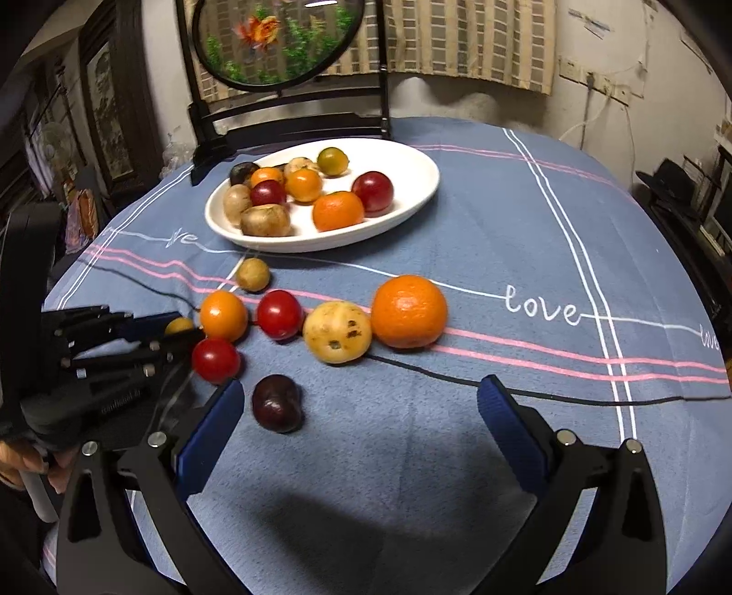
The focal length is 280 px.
- Which side of the photo, top or bottom, should a crop start from so that the stemmed brownish fruit seen at (275, 397) disappears before the orange seen at (407, 306)? Answer in JSON.
- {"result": "bottom"}
- Suppose a straight sweep across the picture passes the red fruit seen at (280, 315) and then the orange seen at (407, 306). Does it end on the left or right side? Answer in JSON.
- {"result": "right"}
- Horizontally speaking, is the orange seen at (407, 306) between the stemmed brownish fruit seen at (275, 397) and the right edge of the image? Answer in JSON.
- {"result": "yes"}
